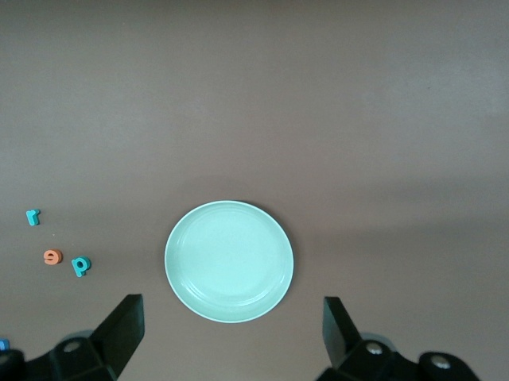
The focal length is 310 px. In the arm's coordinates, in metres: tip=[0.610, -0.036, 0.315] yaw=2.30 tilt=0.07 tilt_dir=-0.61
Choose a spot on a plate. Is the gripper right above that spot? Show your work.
Plate: pixel (228, 255)
Spot straight below the gripper: (261, 203)
Offset right in the picture ~ -0.053 m
Offset up in the picture ~ -0.084 m
Picture right, in the arm's axes = (cos(yaw), sin(yaw)) = (cos(2.30), sin(2.30)) = (-0.666, 0.746)
Picture up, in the arm's axes = (-sin(yaw), cos(yaw)) = (-0.746, -0.666)
Move = offset right * picture right + offset up * picture up = -0.053 * (-0.666, 0.746) + (-0.084) * (-0.746, -0.666) = (0.098, 0.016) m
New position = tip + move = (0.610, -0.036) + (0.098, 0.016) = (0.708, -0.020) m
Length of the move = sqrt(0.098**2 + 0.016**2) = 0.099 m
Lined up (within 0.02 m)? 0.099 >= 0.02, so no
